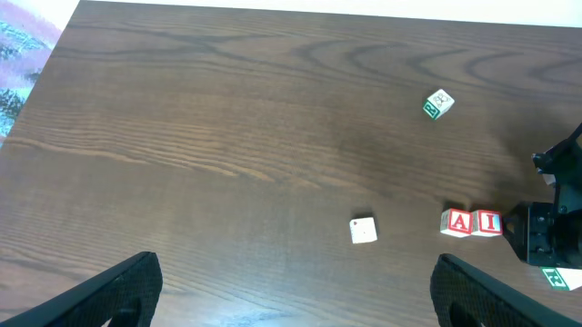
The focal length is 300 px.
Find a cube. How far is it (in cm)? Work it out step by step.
Location: (456, 219)
Opposite edges: (454, 235), (459, 210)
Apparent size = √((459 − 454)² + (235 − 210)²) = 25 px
Physical size ≈ 3.4 cm
Distance from the camera = focal length × physical size ÷ apparent size = 300 × 3.4 ÷ 25 = 40.8 cm
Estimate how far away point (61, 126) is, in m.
0.540
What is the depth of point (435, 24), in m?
0.543
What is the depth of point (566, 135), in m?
0.449
